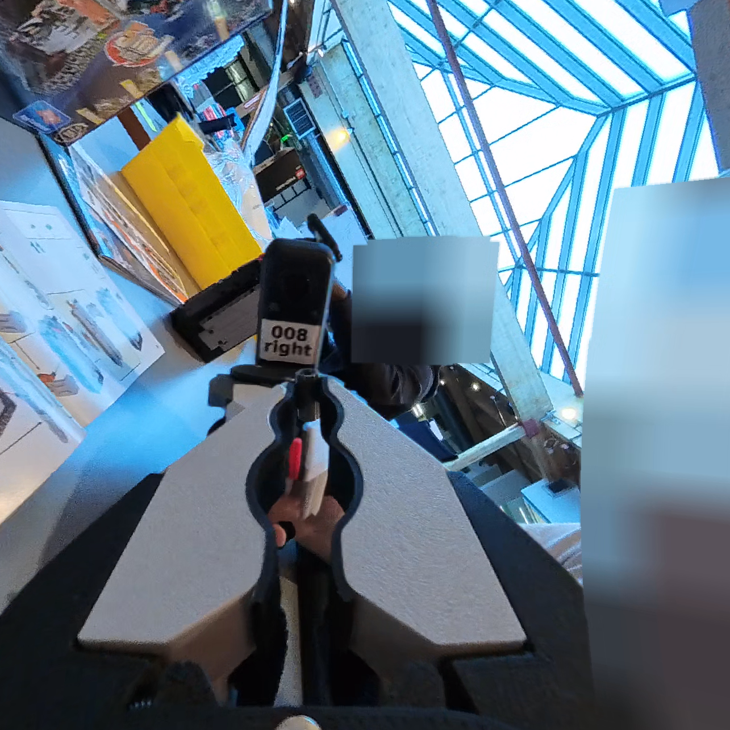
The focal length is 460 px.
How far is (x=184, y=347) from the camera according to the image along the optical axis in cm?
43.1

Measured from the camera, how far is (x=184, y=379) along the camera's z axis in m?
0.382

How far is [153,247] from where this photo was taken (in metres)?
0.517

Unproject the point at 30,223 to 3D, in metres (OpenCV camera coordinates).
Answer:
(-0.213, -0.086, 0.279)

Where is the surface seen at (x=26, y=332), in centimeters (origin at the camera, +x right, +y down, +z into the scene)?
(-15.9, -1.3, 20.0)

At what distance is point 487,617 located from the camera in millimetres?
65

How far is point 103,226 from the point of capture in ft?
1.280

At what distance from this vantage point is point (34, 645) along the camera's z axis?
0.054 m

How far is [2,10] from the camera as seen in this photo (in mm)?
253

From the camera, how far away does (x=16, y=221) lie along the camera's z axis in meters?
0.264

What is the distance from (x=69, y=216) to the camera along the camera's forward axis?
350 millimetres

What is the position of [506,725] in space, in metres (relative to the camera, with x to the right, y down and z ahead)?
(0.016, 0.041, 0.049)
